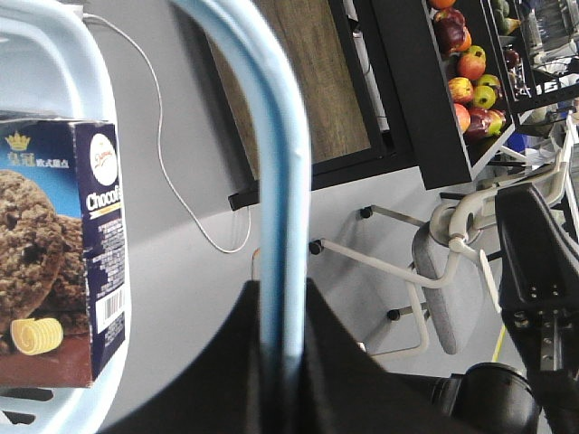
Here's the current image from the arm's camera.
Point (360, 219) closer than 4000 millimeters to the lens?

yes

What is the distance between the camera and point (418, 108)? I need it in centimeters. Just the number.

101.7

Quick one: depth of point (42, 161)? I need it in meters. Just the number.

0.193

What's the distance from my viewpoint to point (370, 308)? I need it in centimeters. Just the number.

198.3

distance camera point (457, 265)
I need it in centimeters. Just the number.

145.2

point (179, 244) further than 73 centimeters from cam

yes

